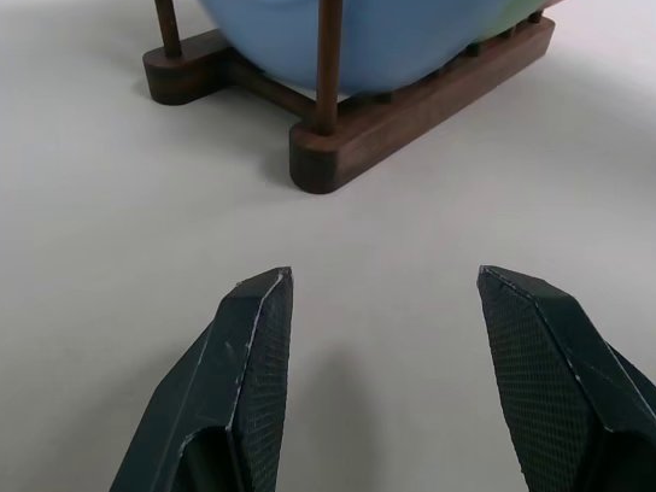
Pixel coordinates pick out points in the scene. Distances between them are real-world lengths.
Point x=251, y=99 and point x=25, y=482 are 177 mm apart.
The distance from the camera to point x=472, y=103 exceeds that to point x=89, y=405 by 123 mm.
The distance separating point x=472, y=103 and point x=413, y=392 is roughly 169 mm.
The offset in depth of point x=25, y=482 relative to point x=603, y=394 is 40 mm.
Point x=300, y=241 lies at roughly 160 mm from the camera.
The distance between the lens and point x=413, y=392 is 119 mm.
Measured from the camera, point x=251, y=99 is 228 mm away.
